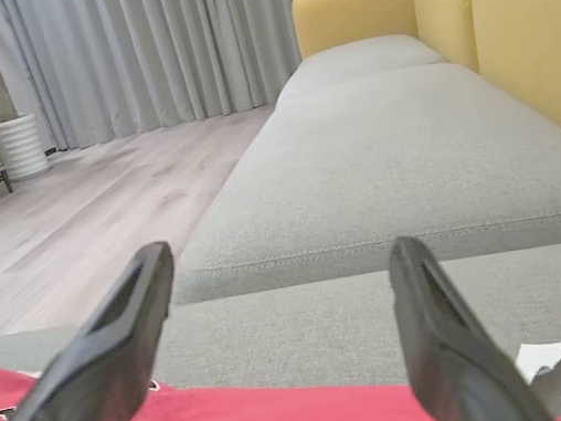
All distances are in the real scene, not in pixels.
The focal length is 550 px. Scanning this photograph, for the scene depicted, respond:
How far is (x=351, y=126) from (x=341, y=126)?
2.4cm

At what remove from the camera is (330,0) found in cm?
272.2

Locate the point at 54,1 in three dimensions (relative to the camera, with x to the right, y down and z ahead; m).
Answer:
(-1.566, -1.446, 3.728)

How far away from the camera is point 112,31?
3765mm

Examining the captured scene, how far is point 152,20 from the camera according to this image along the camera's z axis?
3.715 m

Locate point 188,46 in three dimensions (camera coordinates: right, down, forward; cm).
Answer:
(-64.3, -113.3, 376.1)

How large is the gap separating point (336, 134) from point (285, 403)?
692 millimetres

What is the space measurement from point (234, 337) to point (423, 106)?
28.04 inches

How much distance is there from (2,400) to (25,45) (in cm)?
408.4

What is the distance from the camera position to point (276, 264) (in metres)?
0.615

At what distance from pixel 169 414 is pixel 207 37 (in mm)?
3709

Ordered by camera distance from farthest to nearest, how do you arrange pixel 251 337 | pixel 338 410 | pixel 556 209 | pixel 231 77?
pixel 231 77 > pixel 556 209 > pixel 251 337 > pixel 338 410

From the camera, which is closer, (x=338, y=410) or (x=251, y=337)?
(x=338, y=410)

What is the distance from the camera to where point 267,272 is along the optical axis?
615 mm

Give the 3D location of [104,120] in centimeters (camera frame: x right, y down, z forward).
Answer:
(-130.9, -66.3, 401.0)

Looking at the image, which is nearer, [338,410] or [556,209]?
[338,410]

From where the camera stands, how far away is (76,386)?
0.077m

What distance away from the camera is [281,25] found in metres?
3.642

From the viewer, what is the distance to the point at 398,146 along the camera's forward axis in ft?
2.554

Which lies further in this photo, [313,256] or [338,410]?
[313,256]

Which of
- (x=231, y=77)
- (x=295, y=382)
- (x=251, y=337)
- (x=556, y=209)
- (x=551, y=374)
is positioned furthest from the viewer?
(x=231, y=77)

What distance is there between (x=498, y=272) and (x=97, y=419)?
37.8 centimetres

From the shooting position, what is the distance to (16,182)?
327.8cm
